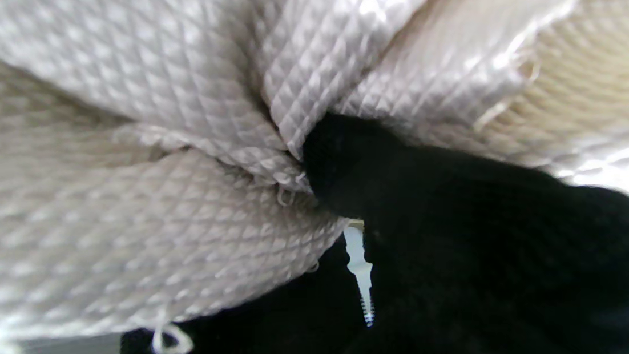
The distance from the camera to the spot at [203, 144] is 7.4 centimetres.
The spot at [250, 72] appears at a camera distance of 7.0 centimetres.
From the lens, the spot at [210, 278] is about 6.7 centimetres away.
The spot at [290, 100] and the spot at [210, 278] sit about 4.4 centimetres from each other.
